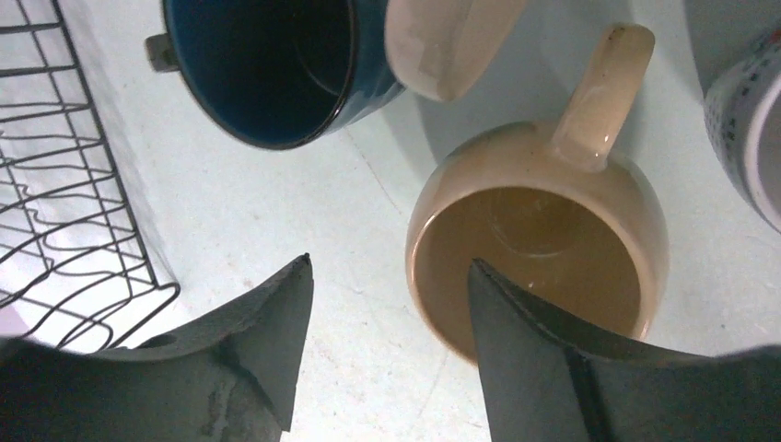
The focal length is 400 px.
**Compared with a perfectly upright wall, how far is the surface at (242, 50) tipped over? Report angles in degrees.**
1°.

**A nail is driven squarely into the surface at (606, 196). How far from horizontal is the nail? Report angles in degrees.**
27°.

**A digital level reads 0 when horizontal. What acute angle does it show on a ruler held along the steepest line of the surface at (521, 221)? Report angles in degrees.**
7°.

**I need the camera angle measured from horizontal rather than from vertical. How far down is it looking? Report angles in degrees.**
56°.

